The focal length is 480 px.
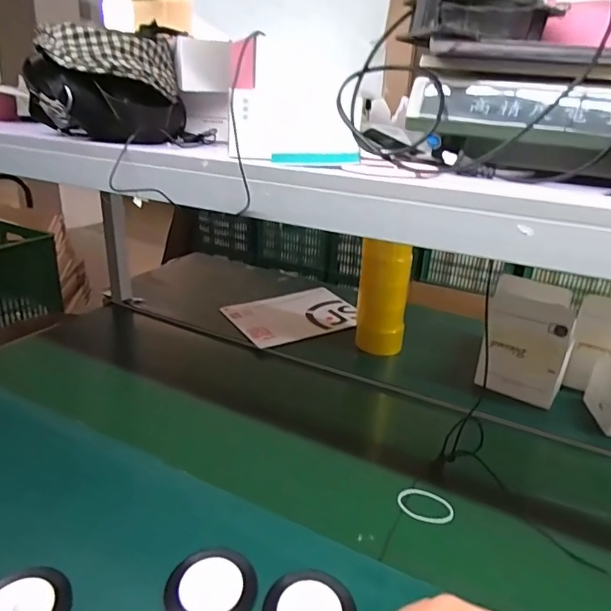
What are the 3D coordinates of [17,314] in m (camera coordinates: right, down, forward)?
(-0.981, 0.032, 1.637)

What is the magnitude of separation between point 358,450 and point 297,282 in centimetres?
60.9

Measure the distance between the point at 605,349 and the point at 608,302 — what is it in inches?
3.57

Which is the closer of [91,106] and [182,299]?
[91,106]

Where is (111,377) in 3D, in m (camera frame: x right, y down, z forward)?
(-0.524, 0.193, 1.296)

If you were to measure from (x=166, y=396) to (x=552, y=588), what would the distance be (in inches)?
40.64

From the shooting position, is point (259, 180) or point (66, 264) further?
point (66, 264)

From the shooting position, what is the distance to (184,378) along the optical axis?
133.5 cm

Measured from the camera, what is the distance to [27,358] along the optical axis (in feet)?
3.509

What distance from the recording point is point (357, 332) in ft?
3.616

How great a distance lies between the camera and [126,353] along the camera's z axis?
4.233 ft

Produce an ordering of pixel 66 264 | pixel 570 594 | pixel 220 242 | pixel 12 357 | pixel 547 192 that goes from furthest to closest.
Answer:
pixel 220 242, pixel 66 264, pixel 12 357, pixel 570 594, pixel 547 192

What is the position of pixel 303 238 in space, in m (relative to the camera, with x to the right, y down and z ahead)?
(-0.012, -0.382, 2.727)

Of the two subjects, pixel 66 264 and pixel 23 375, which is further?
pixel 66 264

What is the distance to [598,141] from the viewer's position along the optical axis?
42.1 cm

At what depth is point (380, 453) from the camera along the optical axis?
3.927ft

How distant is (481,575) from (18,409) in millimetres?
990

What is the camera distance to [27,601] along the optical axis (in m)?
0.512

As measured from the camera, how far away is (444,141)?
529 millimetres

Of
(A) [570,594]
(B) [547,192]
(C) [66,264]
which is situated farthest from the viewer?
(C) [66,264]

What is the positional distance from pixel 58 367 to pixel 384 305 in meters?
0.794

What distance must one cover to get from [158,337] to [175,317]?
0.364 ft

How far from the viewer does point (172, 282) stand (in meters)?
1.417
